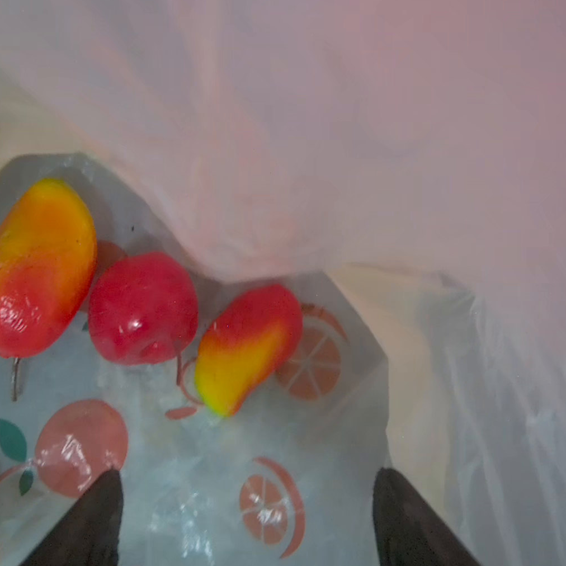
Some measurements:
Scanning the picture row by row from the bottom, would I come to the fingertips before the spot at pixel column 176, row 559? No
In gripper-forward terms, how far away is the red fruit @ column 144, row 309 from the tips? Approx. 0.107m
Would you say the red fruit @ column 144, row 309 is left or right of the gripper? Left
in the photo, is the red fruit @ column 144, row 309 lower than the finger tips No
